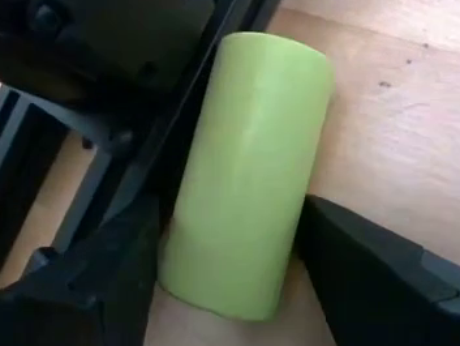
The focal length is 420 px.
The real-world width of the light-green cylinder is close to 2.8 cm.
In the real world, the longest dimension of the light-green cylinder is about 6.2 cm.
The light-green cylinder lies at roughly 9.3 cm from the camera.
